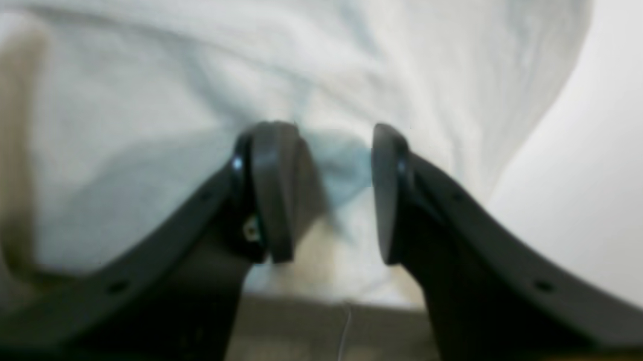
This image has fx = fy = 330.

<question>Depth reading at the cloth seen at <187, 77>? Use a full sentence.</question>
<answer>The cloth seen at <187, 77> appears at a camera distance of 103 mm.</answer>
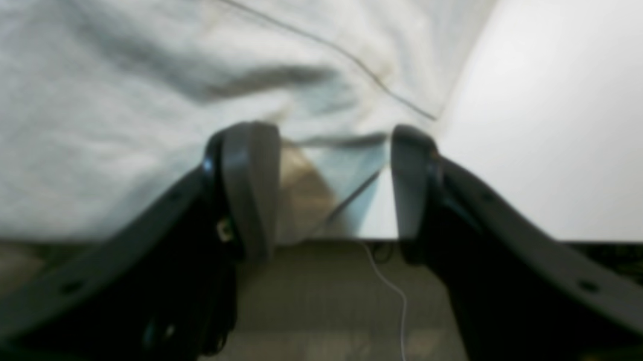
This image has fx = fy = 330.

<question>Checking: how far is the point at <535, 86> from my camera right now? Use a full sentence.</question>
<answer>As far as I can tell, the point at <535, 86> is 120 mm from the camera.</answer>
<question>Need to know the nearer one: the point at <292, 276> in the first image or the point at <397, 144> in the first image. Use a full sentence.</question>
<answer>Weighing the point at <292, 276> in the first image against the point at <397, 144> in the first image for camera distance, the nearer is the point at <397, 144> in the first image.</answer>
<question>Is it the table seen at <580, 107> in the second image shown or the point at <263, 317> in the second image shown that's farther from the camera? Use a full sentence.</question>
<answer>In terms of distance to the camera, between the table seen at <580, 107> in the second image shown and the point at <263, 317> in the second image shown the larger belongs to the point at <263, 317> in the second image shown.</answer>
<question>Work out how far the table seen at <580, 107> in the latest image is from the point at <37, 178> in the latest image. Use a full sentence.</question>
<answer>The point at <37, 178> in the latest image lies at a distance from the table seen at <580, 107> in the latest image of about 193 mm.</answer>
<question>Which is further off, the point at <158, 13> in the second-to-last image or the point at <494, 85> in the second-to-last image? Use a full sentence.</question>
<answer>Looking at the point at <158, 13> in the second-to-last image and the point at <494, 85> in the second-to-last image, the one further back is the point at <494, 85> in the second-to-last image.</answer>
